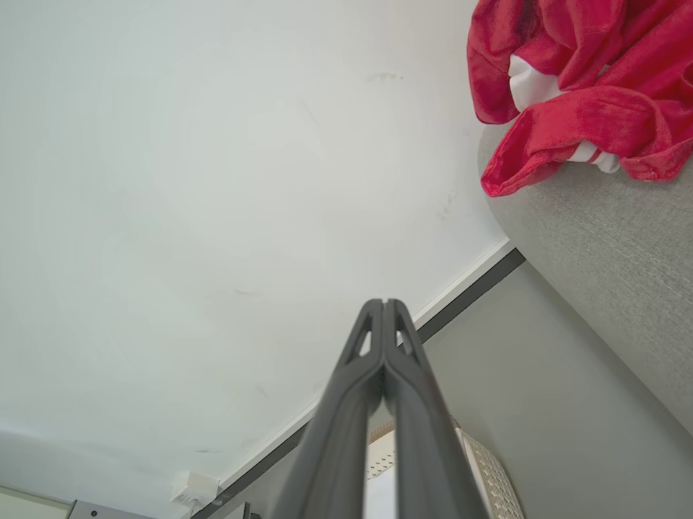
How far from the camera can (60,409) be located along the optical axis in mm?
785

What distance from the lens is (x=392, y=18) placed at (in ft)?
1.538

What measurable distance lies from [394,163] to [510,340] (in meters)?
0.366

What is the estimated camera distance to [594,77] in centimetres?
19.0

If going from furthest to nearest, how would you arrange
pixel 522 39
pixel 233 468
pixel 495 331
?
pixel 233 468 > pixel 495 331 > pixel 522 39

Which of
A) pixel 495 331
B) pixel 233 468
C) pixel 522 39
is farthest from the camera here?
pixel 233 468

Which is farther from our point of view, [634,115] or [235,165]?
[235,165]

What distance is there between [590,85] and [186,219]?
0.563 metres

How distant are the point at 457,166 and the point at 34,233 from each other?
0.680 metres

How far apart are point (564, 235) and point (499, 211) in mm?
136

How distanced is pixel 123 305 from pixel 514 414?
69.8cm

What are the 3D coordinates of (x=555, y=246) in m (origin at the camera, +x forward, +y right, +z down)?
(0.270, 0.170, -0.012)

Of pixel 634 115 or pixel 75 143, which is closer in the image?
pixel 634 115

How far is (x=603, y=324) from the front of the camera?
0.787 feet

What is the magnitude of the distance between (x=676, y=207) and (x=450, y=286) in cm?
52.6

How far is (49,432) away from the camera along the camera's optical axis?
0.820 metres

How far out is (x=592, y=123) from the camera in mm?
185

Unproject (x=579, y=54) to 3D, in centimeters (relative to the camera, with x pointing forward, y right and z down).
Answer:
(18.3, 12.7, -11.4)

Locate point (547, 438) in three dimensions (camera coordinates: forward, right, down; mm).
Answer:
(441, 280, 252)

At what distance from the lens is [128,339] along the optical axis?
702 millimetres

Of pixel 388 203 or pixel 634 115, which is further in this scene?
pixel 388 203

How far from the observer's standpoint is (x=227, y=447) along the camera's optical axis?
887mm

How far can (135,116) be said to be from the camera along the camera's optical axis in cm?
51.7
